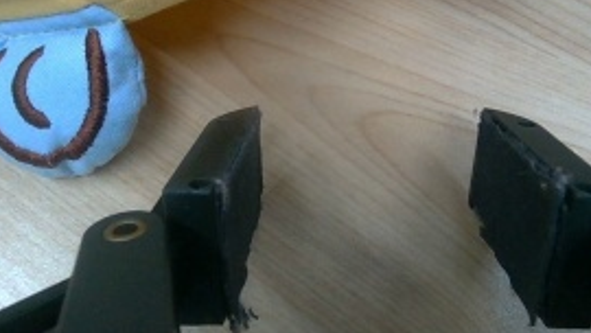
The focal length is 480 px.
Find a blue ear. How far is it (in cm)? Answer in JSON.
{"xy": [55, 77], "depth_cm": 10.2}
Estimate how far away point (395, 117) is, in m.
0.120
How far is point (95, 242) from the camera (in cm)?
6.3
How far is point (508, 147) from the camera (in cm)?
8.0
